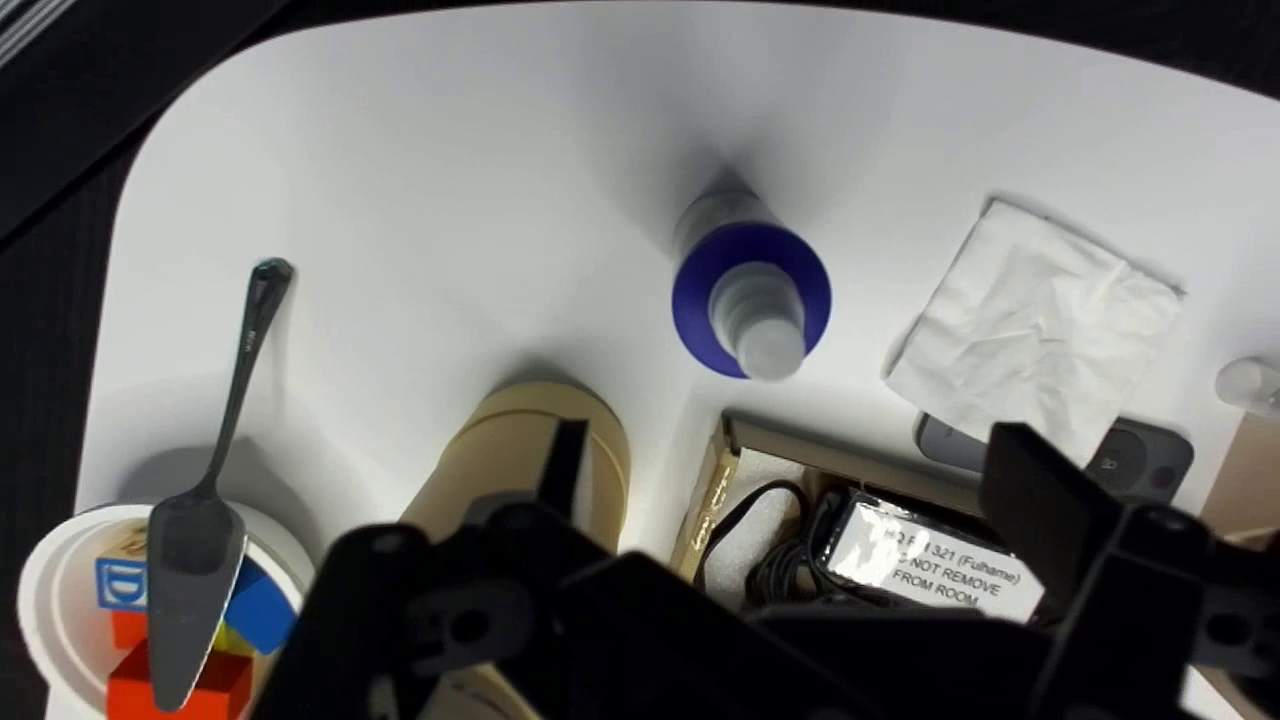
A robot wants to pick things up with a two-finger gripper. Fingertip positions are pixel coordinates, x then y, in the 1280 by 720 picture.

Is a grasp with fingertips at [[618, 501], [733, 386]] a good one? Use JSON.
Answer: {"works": false, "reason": "misses"}

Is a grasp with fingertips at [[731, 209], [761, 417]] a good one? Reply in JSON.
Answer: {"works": true}

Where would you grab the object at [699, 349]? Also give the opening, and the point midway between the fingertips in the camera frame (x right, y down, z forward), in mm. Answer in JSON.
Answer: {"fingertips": [[676, 359], [836, 260]], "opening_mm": 62, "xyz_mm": [36, -18, 246]}

